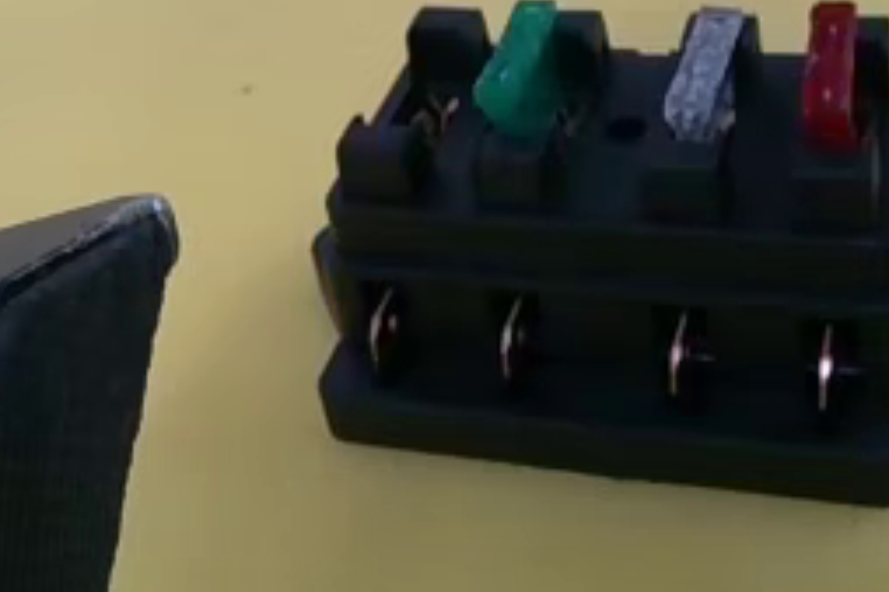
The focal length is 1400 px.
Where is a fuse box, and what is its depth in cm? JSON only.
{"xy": [635, 306], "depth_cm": 14.6}
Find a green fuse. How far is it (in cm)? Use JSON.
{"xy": [523, 68], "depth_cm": 14.9}
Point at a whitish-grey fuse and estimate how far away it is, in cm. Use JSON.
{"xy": [708, 75], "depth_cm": 14.5}
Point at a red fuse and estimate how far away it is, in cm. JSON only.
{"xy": [831, 75], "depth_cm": 13.9}
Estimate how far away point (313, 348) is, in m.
0.170
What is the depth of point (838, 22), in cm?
14.4
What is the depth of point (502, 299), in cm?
15.2
